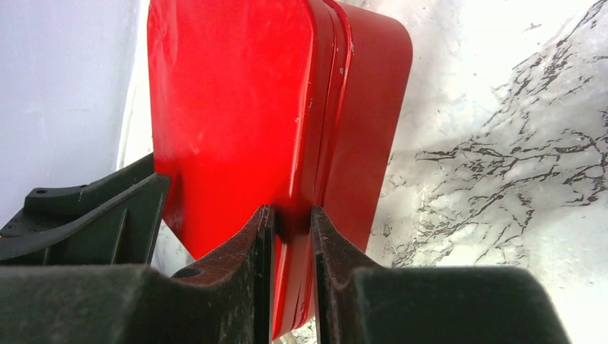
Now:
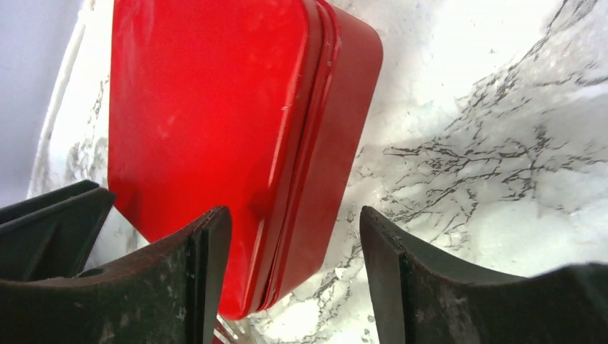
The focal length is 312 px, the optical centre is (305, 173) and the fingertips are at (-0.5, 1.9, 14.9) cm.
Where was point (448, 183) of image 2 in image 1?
[494, 188]
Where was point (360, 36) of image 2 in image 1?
[380, 35]
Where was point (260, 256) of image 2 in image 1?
[287, 276]
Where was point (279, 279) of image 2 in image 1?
[306, 300]
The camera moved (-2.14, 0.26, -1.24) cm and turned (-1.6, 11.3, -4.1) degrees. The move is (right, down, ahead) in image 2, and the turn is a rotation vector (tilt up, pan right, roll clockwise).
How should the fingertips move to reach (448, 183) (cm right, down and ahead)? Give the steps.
Same point in image 1: (494, 188)
Lens distortion: small
Without the rotation = (494, 188) rotated by (1.6, -11.3, 4.1) degrees = (417, 188)
Disparity in x = 417 - 448 = -31 px
Pixels from centre = 417 - 305 = 112 px
Depth = (focal length * move right - pixels from centre * move ahead) / disparity = (312 * (-2.14) - 112 * (-1.24)) / (-31) = (-667.68 - (-138.88)) / (-31) = -528.8 / (-31) = 17.1 cm
Right of the camera = (x - centre x) * depth / focal length = (448 - 305) * 17.1 / 312 = 7.8 cm
Down from the camera = (y - centre y) * depth / focal length = (183 - 173) * 17.1 / 312 = 0.5 cm
Offset = (right, down, depth) - fingertips = (7.8, 0.5, 17.1) - (-0.5, 1.9, 14.9) = (8.3, -1.4, 2.2) cm
Would closing now pinch that exact spot? no
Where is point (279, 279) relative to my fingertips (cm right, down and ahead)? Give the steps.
Same point in image 1: (306, 300)
Lens distortion: small
Without the rotation = (306, 300) rotated by (1.6, -11.3, 4.1) degrees = (235, 290)
Disparity in x = 235 - 279 = -44 px
Pixels from centre = 235 - 305 = -70 px
Depth = (focal length * move right - pixels from centre * move ahead) / disparity = (312 * (-2.14) - (-70) * (-1.24)) / (-44) = (-667.68 - 86.8) / (-44) = -754.48 / (-44) = 17.1 cm
Right of the camera = (x - centre x) * depth / focal length = (279 - 305) * 17.1 / 312 = -1.4 cm
Down from the camera = (y - centre y) * depth / focal length = (279 - 173) * 17.1 / 312 = 5.8 cm
Offset = (right, down, depth) - fingertips = (-1.4, 5.8, 17.1) - (-0.5, 1.9, 14.9) = (-0.9, 3.9, 2.2) cm
Would closing now pinch that exact spot? no
